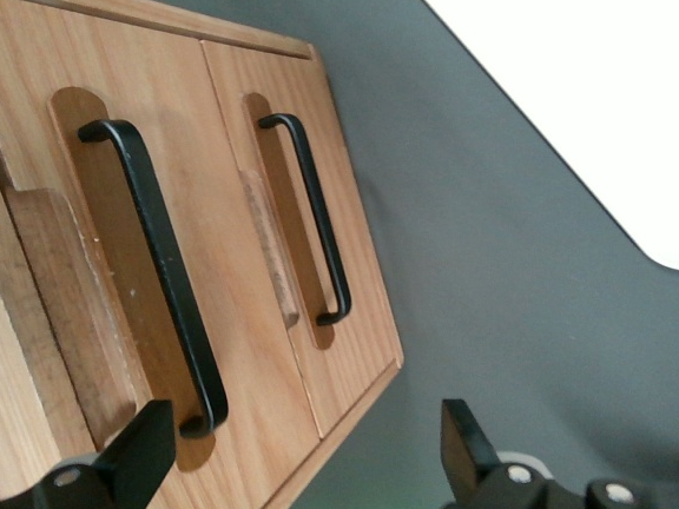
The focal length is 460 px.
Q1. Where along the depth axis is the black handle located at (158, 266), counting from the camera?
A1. 8.4 inches

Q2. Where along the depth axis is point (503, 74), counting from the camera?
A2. 14.7 inches

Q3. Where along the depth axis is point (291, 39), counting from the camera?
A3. 16.6 inches

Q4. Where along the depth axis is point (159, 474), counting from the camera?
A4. 5.0 inches

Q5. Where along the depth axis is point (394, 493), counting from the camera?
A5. 21.9 inches

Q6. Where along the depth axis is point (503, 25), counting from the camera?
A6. 14.4 inches

